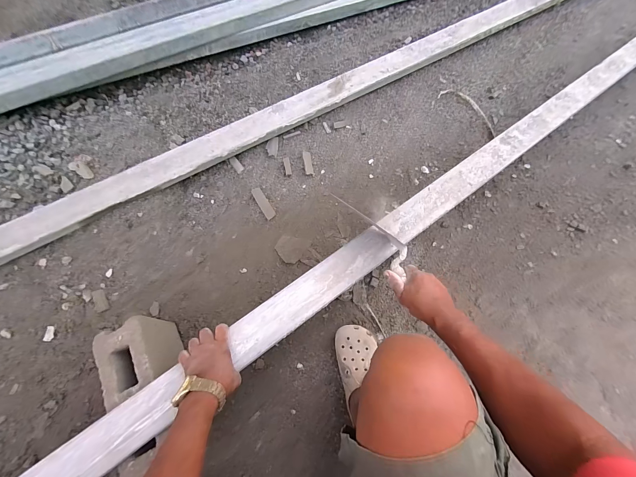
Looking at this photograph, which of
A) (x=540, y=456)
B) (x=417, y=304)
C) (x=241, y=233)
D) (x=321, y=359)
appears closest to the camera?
(x=540, y=456)

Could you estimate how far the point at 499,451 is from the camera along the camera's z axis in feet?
0.965

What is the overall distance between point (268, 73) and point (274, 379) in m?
0.958

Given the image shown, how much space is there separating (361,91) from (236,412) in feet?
3.349

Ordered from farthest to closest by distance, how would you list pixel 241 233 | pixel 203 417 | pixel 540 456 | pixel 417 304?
1. pixel 241 233
2. pixel 417 304
3. pixel 203 417
4. pixel 540 456

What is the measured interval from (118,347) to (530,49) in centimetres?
173.5

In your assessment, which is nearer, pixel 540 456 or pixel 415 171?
pixel 540 456

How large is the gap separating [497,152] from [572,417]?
653 mm

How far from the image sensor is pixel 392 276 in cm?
52.6

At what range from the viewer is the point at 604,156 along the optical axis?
944mm

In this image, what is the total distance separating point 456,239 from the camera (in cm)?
84.0

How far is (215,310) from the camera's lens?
0.750 metres

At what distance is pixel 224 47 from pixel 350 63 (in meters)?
0.444

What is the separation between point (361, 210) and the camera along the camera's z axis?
857mm

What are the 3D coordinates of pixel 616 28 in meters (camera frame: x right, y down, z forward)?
(1.302, -0.915, 1.206)

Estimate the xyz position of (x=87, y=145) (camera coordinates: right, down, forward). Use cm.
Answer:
(-68.1, -27.5, 81.8)

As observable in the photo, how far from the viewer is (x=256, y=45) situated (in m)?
1.018

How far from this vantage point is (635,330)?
2.306ft

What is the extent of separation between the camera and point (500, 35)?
118.2 centimetres

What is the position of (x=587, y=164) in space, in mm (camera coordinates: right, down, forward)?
(902, -247, 924)

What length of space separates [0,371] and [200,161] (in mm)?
733

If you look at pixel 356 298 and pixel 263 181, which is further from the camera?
pixel 263 181

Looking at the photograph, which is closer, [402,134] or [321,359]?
[321,359]
